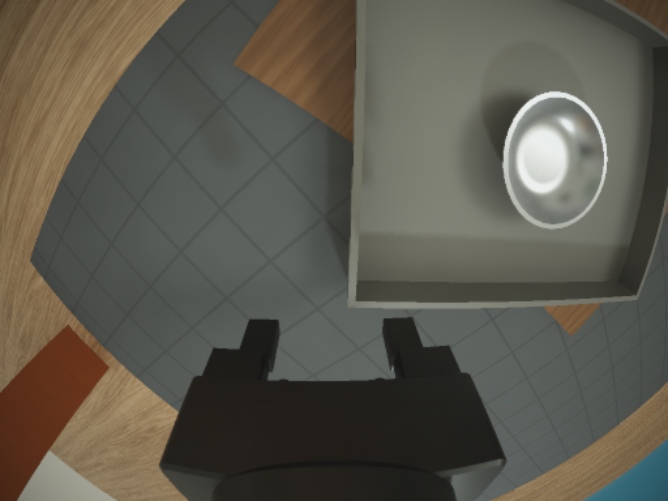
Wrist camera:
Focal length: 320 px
Operator: From where this photo was taken, how far away is the tray at (454, 141) (metres)?
Robot: The tray at (454, 141) is at a depth of 0.168 m.
Operator: Are the camera and point (483, 80) separated by more than 0.07 m?
Robot: Yes
Operator: Need to know the nearer one: point (321, 308) or the bowl at (555, 159).
Robot: Looking at point (321, 308) and the bowl at (555, 159), the camera sits closer to the bowl at (555, 159).
